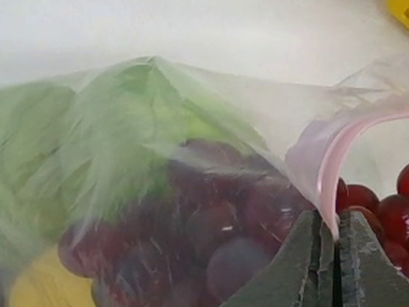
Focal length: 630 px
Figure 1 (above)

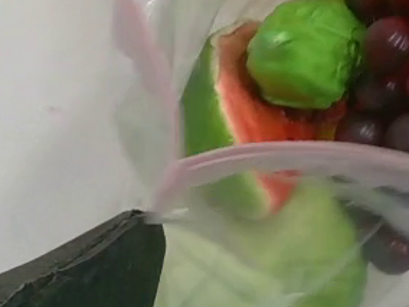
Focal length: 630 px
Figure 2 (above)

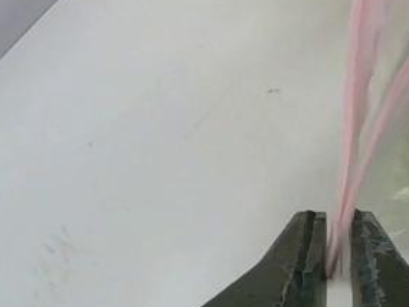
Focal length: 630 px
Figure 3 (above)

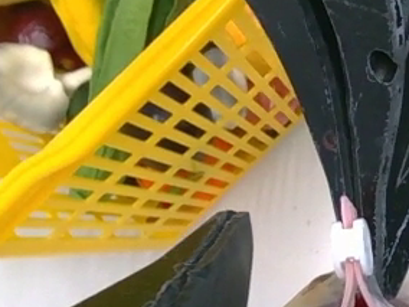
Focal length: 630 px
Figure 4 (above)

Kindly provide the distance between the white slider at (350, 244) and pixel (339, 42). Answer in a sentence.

The straight-line distance between the white slider at (350, 244) and pixel (339, 42) is 0.060 m.

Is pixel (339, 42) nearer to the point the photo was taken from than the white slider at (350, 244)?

Yes

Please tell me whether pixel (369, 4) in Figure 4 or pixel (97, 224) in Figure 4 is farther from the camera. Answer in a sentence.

Comparing pixel (369, 4) in Figure 4 with pixel (97, 224) in Figure 4, the object at greater depth is pixel (97, 224) in Figure 4.

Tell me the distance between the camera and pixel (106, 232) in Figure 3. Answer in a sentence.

The picture puts pixel (106, 232) in Figure 3 at a depth of 0.555 m.

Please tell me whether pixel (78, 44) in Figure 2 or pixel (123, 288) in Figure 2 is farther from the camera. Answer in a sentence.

For pixel (78, 44) in Figure 2 versus pixel (123, 288) in Figure 2, the deeper object is pixel (78, 44) in Figure 2.

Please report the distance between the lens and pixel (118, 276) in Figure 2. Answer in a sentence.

The picture puts pixel (118, 276) in Figure 2 at a depth of 0.129 m.

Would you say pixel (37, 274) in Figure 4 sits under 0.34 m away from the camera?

No

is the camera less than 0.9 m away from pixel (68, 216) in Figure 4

Yes

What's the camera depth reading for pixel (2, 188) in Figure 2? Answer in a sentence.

The range from the camera to pixel (2, 188) in Figure 2 is 0.485 m.

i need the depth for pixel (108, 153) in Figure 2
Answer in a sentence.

The depth of pixel (108, 153) in Figure 2 is 0.476 m.

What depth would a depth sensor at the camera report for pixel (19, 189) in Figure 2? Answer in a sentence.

The picture puts pixel (19, 189) in Figure 2 at a depth of 0.481 m.

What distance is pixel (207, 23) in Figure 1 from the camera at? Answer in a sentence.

Pixel (207, 23) in Figure 1 lies at roughly 0.488 m from the camera.

